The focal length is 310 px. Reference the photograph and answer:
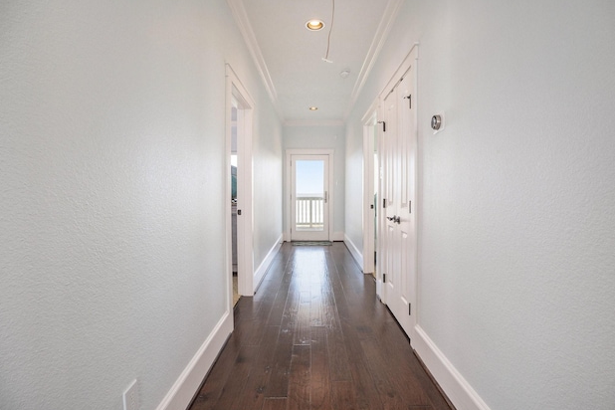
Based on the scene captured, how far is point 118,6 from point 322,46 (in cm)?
262

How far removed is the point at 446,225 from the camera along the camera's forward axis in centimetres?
175

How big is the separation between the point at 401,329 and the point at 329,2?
2771mm

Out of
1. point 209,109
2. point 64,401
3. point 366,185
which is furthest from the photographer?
point 366,185

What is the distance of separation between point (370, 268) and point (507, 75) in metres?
3.40

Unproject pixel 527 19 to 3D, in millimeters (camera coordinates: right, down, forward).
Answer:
(756, -637, 1047)

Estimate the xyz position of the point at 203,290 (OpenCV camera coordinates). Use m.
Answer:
(-0.65, 0.53, 1.95)

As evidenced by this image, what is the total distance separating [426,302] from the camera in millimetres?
2034

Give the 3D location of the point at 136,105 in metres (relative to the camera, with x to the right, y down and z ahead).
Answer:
(-0.65, -0.37, 1.18)

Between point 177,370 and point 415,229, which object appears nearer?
point 177,370

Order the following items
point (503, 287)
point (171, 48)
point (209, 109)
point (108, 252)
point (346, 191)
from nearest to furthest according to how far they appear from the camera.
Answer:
point (108, 252), point (503, 287), point (171, 48), point (209, 109), point (346, 191)

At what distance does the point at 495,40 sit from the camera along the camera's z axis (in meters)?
1.25

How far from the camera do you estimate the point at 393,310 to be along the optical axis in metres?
2.80

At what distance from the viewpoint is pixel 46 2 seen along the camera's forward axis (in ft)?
2.56

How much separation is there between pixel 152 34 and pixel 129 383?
1.37 m

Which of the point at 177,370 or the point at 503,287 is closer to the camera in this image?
the point at 503,287

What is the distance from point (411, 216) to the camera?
2.27m

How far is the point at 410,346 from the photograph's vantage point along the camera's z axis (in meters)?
2.24

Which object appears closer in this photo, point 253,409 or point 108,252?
point 108,252

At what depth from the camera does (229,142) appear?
2498 millimetres

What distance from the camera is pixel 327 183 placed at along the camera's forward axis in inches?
273

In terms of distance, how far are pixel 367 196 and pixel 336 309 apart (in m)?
1.81

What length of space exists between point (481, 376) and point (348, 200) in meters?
4.72
